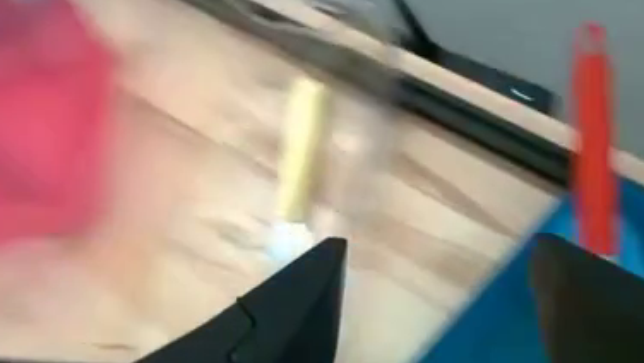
[request] Distance of pixel (283, 333) from the lens?
(A) 33 millimetres (B) 47 millimetres (C) 67 millimetres
[reply] C
[request] Which is nearer in depth, pixel (228, 93) or pixel (485, 4)?
(A) pixel (228, 93) (B) pixel (485, 4)
[reply] A
[request] Straight-line distance, pixel (485, 4) to pixel (84, 69)?
(A) 2468 millimetres (B) 586 millimetres (C) 5065 millimetres (D) 1203 millimetres
[reply] D
